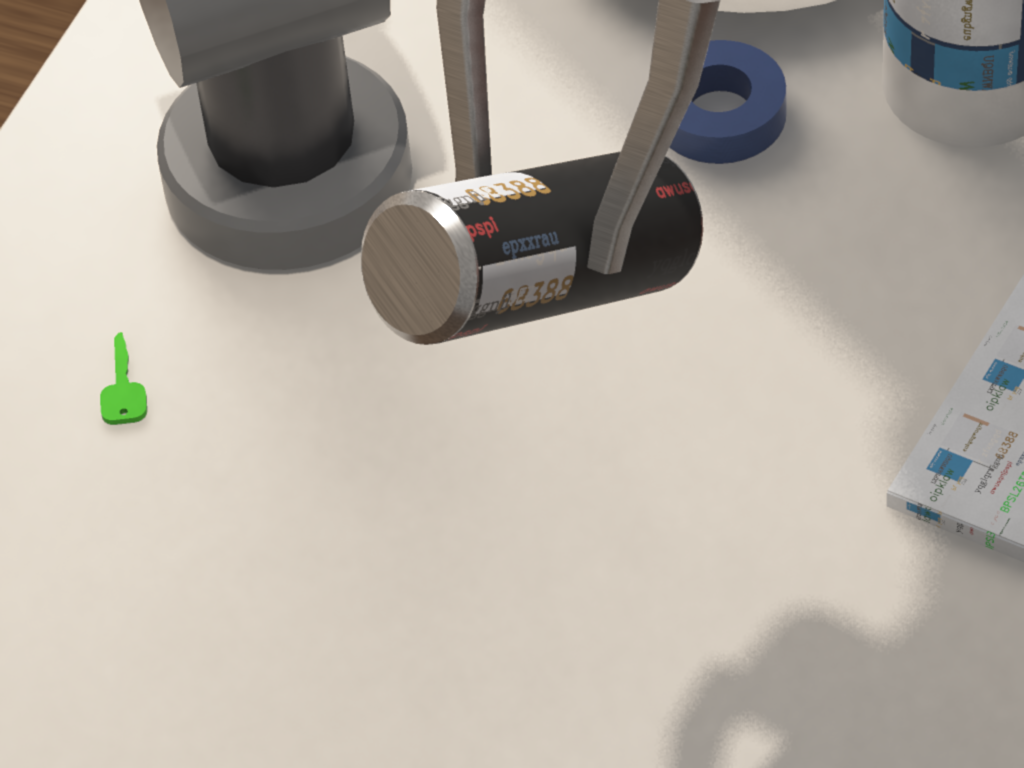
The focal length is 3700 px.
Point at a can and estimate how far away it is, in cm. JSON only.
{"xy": [519, 248], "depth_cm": 126.3}
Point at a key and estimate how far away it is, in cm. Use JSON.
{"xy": [122, 391], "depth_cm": 173.3}
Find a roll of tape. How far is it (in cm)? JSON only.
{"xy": [741, 122], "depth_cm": 179.6}
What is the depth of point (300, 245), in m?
1.762
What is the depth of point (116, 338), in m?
1.755
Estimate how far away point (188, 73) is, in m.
1.674
